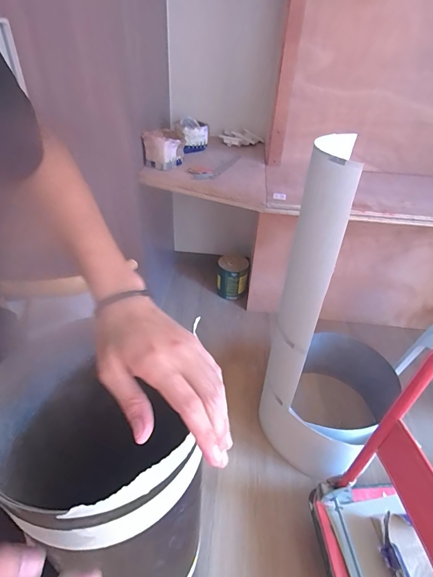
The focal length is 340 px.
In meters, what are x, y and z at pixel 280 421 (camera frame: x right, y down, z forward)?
(0.220, 0.457, 1.162)

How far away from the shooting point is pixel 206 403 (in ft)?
0.815

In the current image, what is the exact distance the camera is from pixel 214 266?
196.2cm

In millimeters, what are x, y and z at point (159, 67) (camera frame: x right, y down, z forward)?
(-208, -802, 1228)

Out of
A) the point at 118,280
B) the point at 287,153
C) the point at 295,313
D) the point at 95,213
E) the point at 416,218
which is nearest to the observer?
the point at 118,280

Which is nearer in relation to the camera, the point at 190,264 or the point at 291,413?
the point at 291,413

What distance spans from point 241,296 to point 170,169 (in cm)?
86.0

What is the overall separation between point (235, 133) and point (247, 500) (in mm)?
1496

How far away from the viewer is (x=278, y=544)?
1.013 meters

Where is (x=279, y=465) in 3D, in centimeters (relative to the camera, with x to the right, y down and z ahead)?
(22.5, 63.5, 121.4)

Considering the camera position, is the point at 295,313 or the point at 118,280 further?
the point at 295,313

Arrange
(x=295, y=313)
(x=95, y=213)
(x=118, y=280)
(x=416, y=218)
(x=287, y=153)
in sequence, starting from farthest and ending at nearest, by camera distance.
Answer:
(x=287, y=153) → (x=416, y=218) → (x=295, y=313) → (x=95, y=213) → (x=118, y=280)

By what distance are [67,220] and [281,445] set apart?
1.177 m

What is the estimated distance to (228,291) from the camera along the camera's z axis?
1883 mm

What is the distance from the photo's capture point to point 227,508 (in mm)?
1100

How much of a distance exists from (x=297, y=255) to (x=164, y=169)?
25.58 inches

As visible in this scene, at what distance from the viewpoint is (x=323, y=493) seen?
0.970 meters

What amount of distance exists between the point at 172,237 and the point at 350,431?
1.386m

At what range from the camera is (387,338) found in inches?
73.52

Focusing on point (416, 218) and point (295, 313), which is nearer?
point (295, 313)

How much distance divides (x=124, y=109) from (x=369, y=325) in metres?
1.579

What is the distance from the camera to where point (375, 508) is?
96.1 centimetres

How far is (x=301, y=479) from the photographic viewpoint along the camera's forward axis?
1.180 m
